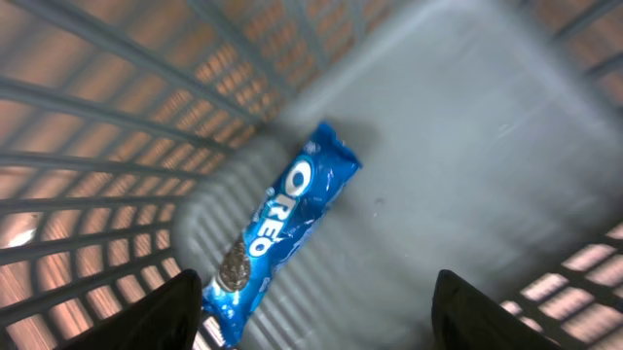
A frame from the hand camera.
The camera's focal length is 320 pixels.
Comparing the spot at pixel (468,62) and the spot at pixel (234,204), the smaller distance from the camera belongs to the spot at pixel (468,62).
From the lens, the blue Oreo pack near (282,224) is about twenty-five centimetres away.
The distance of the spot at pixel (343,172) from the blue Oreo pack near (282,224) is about six centimetres.
